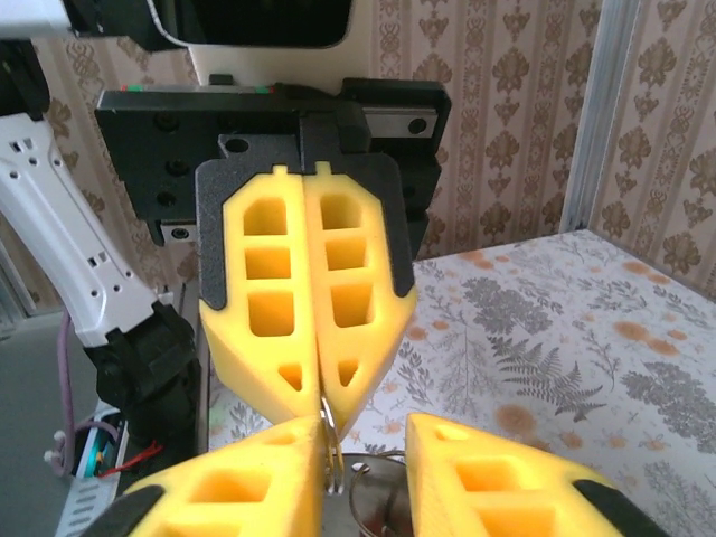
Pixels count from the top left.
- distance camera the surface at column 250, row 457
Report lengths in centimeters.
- The depth is 7.1 centimeters.
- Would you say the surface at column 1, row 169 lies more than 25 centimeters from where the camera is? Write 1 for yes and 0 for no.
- 1
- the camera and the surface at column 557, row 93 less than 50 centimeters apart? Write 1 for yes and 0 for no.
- 0
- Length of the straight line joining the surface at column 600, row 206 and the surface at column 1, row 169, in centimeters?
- Just about 91.5 centimeters.
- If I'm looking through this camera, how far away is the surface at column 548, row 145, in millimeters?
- About 817 millimeters from the camera.
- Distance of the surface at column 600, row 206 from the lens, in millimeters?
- 857 millimeters.
